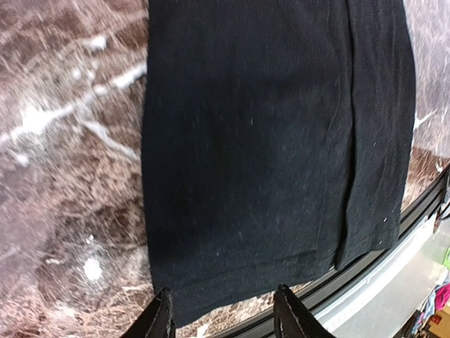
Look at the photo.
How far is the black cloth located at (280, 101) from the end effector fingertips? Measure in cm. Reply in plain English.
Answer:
Right now, the black cloth located at (280, 101) is 11.3 centimeters from the gripper tips.
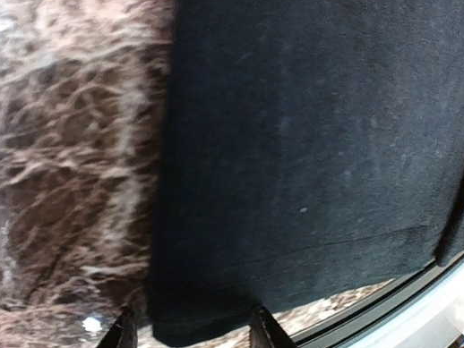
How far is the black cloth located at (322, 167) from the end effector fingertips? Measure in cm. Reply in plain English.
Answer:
Right now, the black cloth located at (322, 167) is 6.4 centimeters from the gripper tips.
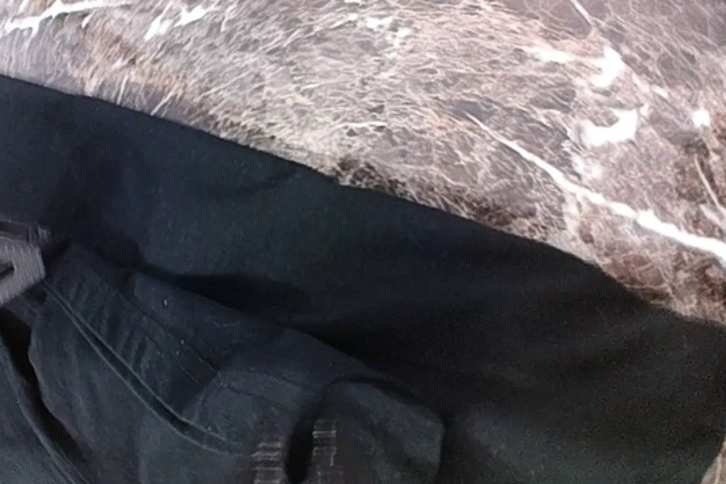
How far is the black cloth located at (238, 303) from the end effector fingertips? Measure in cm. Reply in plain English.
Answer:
Right now, the black cloth is 9.5 centimeters from the gripper tips.
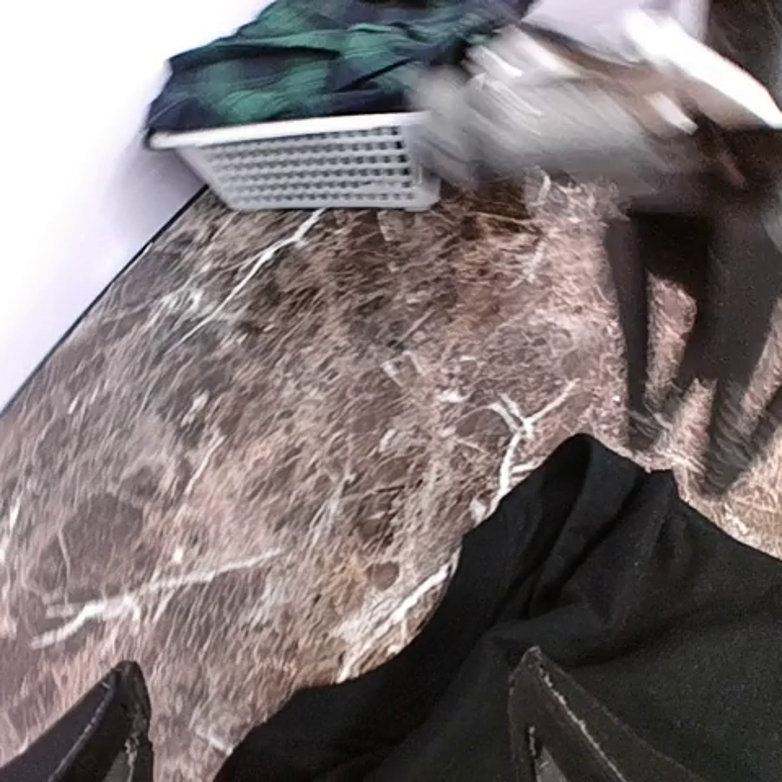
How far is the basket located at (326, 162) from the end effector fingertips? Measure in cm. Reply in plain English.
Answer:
Right now, the basket is 38.6 centimeters from the gripper tips.
